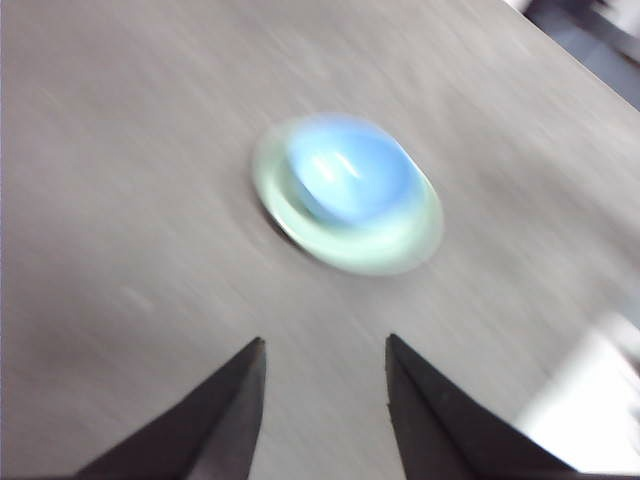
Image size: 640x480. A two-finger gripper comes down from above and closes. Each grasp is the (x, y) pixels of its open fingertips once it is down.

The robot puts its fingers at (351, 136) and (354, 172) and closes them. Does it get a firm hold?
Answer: Yes

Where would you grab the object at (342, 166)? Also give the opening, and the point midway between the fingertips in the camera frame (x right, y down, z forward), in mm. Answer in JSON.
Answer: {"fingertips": [[337, 234], [345, 202]], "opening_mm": 47, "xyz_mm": [15, -24, 484]}

